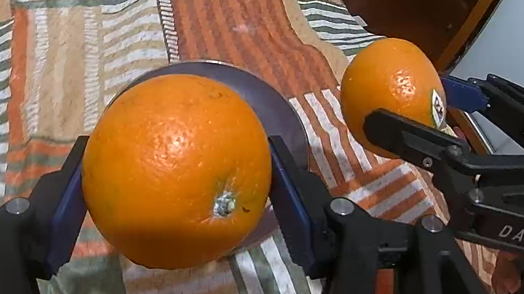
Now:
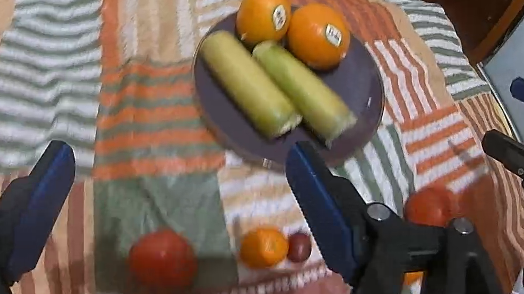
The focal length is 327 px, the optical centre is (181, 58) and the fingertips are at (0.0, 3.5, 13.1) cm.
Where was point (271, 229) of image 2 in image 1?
out of view
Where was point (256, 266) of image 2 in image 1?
out of view
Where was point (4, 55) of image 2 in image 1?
out of view
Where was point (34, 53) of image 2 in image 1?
out of view
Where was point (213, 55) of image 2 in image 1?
[109, 133]
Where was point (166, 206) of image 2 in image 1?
[70, 289]
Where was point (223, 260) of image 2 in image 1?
out of view
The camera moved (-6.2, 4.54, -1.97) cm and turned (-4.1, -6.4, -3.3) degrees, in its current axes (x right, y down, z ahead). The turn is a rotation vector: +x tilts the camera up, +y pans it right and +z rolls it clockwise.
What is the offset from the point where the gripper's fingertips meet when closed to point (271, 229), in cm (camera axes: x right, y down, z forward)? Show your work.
In image 1: out of view, so can't triangulate
Estimated depth ≈ 20.5 cm
Right of the camera ≈ 6.4 cm
Down from the camera ≈ 12.2 cm
Offset = (right, down, depth) − fingertips = (6.4, 12.2, 20.5) − (0.0, 3.5, 13.1) = (6.4, 8.7, 7.4) cm
Between the fingers? no
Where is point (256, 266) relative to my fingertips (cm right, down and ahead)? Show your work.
In image 1: out of view, so can't triangulate
Estimated depth ≈ 19.3 cm
Right of the camera ≈ 5.3 cm
Down from the camera ≈ 14.7 cm
Offset = (right, down, depth) − fingertips = (5.3, 14.7, 19.3) − (0.0, 3.5, 13.1) = (5.3, 11.2, 6.2) cm
Between the fingers? no
